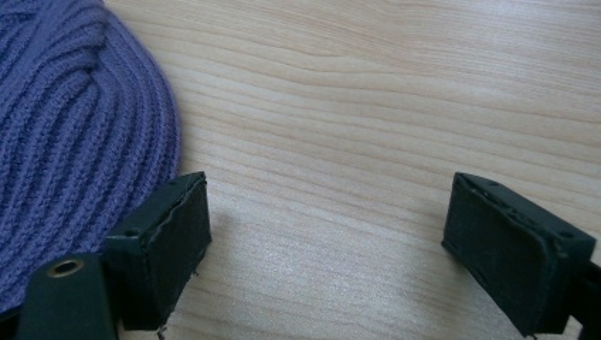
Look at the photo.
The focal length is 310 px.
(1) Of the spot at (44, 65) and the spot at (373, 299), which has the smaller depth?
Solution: The spot at (373, 299).
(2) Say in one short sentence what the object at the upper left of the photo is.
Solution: It is a ribbed knitted item, probably a beanie.
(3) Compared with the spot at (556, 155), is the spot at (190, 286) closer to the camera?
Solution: Yes.
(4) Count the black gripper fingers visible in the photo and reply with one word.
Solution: Two
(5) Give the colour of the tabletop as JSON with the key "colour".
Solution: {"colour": "light brown"}
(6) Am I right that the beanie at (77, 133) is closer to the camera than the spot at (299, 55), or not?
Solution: Yes.
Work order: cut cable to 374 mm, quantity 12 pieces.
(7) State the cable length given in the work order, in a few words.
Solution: 374 mm
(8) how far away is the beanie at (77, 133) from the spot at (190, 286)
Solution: 70 millimetres.
